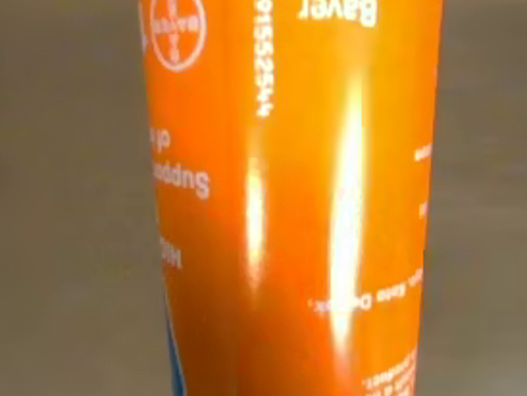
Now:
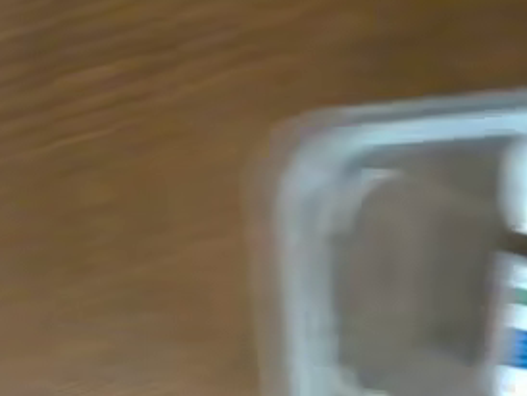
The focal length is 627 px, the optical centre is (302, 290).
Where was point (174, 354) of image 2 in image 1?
out of view
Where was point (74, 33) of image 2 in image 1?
[488, 148]
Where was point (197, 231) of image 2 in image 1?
out of view
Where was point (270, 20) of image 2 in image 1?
out of view
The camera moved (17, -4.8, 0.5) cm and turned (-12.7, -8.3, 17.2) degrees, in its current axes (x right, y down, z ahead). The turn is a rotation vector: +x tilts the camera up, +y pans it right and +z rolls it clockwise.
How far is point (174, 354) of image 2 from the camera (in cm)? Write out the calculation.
Match in image 1: out of view, so can't triangulate
Depth by eye ≈ 25.4 cm
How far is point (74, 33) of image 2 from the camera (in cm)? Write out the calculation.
Match in image 1: (488, 148)
Lens distortion: small
With the camera's turn undone = (488, 148) rotated by (12.7, 8.3, -17.2) degrees = (532, -92)
Parallax in x = 532 − 74 = 458 px
Pixels from centre = 532 − 302 = 230 px
Depth = (focal length × move right − pixels from centre × move ahead) / parallax = (627 × 17 − 230 × 0.5) / 458 = (10659 − 115) / 458 = 10544 / 458 = 23.0 cm
